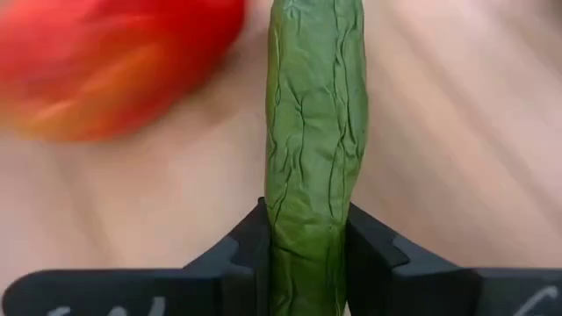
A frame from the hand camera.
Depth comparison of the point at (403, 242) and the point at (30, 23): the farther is the point at (30, 23).
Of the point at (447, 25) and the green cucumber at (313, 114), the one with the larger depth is the point at (447, 25).
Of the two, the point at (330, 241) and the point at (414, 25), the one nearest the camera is the point at (330, 241).
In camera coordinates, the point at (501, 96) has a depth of 4 inches.
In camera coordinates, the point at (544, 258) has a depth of 4 inches.
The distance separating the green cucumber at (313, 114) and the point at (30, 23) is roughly 4 inches.
